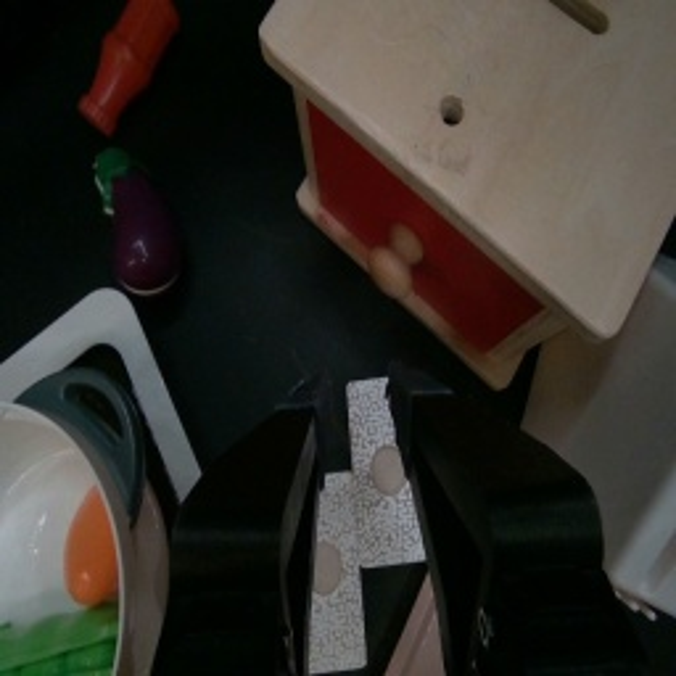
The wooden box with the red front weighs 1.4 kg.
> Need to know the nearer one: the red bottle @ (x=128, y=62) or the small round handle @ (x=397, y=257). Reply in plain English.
Between the small round handle @ (x=397, y=257) and the red bottle @ (x=128, y=62), the nearer to the camera turns out to be the small round handle.
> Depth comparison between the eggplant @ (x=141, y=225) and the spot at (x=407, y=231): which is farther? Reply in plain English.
For the eggplant @ (x=141, y=225) versus the spot at (x=407, y=231), the deeper object is the eggplant @ (x=141, y=225).
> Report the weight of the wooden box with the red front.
1.4 kg
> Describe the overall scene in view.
A black gripper reaches over a dark surface scattered with toy items. A wooden box with a red front sits at the upper right, and a pot holding orange and green items is at the lower left. A toy eggplant and a red object lie at the upper left.
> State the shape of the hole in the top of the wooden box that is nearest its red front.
The hole is round.
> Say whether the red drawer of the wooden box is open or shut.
It looks shut.
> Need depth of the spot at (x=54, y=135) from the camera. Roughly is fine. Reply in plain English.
The spot at (x=54, y=135) appears at a camera distance of 11 inches.
